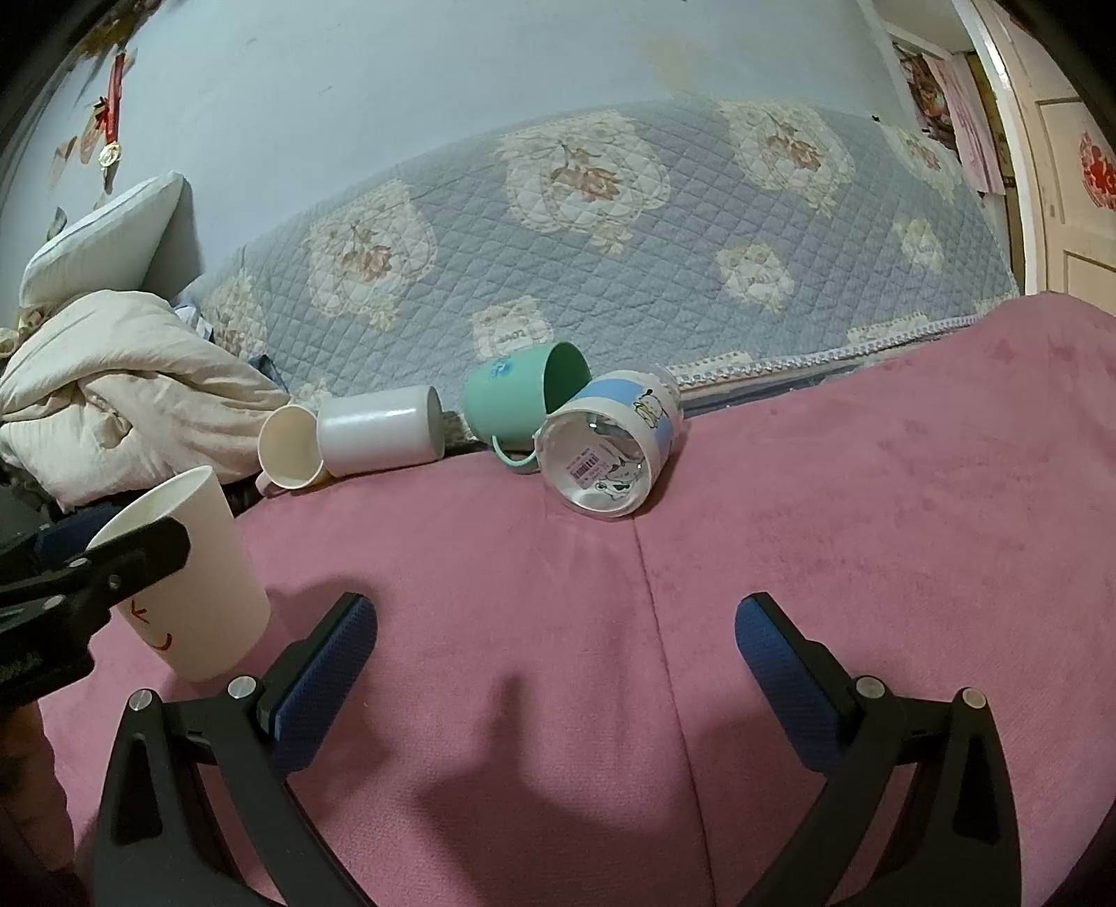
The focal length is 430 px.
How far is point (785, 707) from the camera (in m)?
0.08
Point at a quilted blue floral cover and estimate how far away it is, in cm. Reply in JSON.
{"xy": [593, 236], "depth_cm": 43.5}
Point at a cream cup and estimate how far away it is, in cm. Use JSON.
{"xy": [289, 446], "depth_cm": 36.6}
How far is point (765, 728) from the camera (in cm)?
12.6
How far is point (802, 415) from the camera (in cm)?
29.8
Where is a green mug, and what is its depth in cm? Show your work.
Location: (524, 393)
Edge pixels: (478, 436), (562, 342)
Apparent size = sqrt((562 - 478)^2 + (436 - 342)^2) = 126 px
Physical size: about 10.4 cm
Depth = focal length * physical size / apparent size = 430 * 10.4 / 126 = 35.5 cm
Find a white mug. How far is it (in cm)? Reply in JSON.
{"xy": [380, 431], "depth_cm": 35.8}
